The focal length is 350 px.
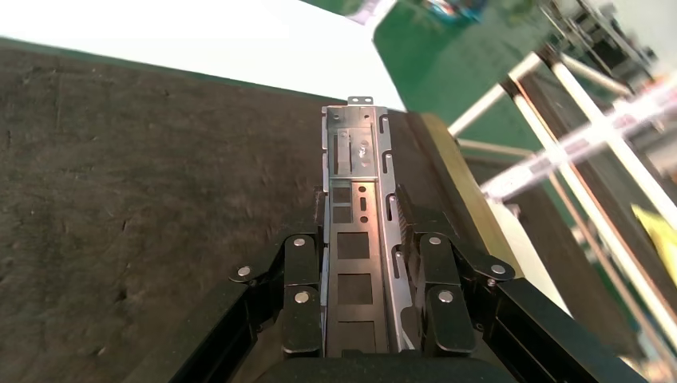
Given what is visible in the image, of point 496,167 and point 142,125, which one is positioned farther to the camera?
point 496,167

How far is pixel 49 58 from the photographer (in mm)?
218

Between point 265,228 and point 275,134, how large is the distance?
0.088 meters

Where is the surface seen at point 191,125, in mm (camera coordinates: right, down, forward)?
(-106, -50, 248)

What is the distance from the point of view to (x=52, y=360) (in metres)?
0.146

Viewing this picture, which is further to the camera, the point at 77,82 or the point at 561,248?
the point at 561,248

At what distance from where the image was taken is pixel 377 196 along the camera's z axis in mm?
166

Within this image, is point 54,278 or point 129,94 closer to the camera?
point 54,278

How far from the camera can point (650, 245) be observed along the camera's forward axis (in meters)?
0.723

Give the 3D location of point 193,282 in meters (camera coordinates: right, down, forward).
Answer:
(-0.082, 0.048, 0.194)

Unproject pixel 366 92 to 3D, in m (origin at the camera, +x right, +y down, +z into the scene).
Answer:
(0.048, -0.180, 0.604)

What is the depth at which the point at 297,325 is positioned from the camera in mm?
87

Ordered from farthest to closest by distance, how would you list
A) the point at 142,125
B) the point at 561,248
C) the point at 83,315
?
the point at 561,248 → the point at 142,125 → the point at 83,315

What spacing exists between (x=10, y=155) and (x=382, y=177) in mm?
193

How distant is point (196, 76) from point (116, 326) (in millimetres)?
194

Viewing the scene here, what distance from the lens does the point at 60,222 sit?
176 millimetres

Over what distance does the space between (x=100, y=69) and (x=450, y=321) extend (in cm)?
26.6

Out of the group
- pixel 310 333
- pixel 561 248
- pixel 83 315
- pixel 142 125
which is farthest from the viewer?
pixel 561 248

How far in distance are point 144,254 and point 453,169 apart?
0.311 meters

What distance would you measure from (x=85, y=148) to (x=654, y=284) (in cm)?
93.8

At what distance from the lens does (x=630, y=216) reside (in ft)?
2.482

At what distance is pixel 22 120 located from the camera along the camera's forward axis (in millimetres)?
192

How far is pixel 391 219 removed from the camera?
0.156m
